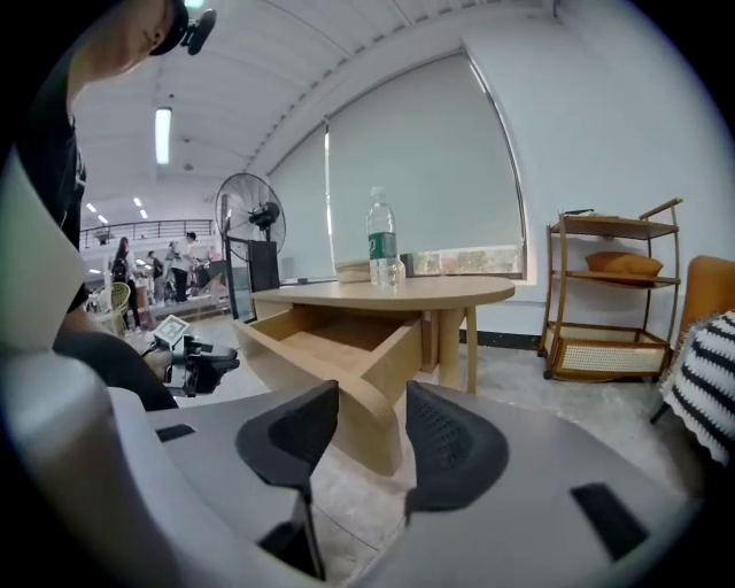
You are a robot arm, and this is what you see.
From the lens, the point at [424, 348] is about 29 cm away.
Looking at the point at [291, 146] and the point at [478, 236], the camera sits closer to the point at [478, 236].
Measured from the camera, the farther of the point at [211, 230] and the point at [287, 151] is the point at [211, 230].
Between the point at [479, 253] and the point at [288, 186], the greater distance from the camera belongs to the point at [288, 186].
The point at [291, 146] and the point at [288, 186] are 78 cm apart.
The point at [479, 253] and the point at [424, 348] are 132 cm apart.
